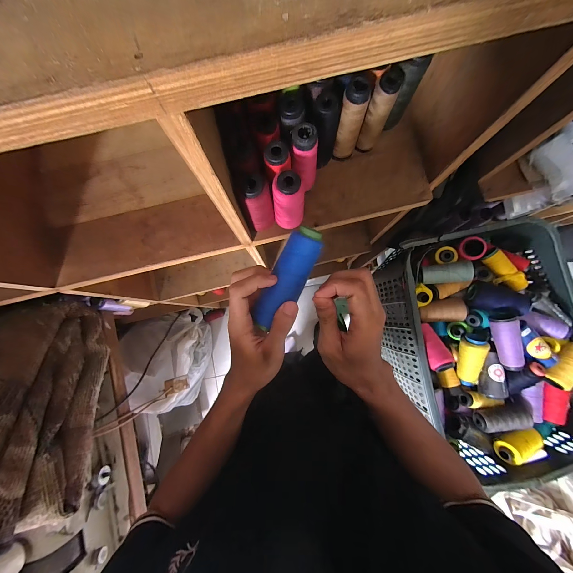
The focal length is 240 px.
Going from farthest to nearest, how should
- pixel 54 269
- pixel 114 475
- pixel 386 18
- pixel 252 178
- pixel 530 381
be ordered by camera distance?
1. pixel 114 475
2. pixel 530 381
3. pixel 54 269
4. pixel 252 178
5. pixel 386 18

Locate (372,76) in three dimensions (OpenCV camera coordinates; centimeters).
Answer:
(11.6, -28.3, 32.5)

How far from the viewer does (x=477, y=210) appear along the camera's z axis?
2.067 feet

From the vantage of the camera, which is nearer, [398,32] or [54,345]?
[398,32]

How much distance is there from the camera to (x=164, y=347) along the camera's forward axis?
1019mm

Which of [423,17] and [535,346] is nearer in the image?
[423,17]

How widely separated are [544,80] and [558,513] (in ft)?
5.539

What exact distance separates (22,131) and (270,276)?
0.598 ft

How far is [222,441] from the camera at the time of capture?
0.274 metres

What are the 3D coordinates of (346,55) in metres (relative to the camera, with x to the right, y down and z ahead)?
(0.034, -0.132, 0.138)

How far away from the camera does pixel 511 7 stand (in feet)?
0.435

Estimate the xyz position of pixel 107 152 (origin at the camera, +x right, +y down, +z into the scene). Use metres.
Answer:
(-0.314, -0.235, 0.423)

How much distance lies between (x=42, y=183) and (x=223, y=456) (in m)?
0.510

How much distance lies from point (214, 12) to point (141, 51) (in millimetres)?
43

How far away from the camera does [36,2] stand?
0.421ft

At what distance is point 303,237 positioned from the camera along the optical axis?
23.1cm

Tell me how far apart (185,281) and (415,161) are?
0.642 meters

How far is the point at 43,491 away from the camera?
39.0 centimetres

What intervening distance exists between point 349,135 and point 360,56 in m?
0.259

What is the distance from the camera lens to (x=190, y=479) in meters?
0.278

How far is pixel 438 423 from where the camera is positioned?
0.513 metres

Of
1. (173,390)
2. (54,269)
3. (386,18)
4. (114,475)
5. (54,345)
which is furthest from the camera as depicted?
(173,390)

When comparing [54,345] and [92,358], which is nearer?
[54,345]
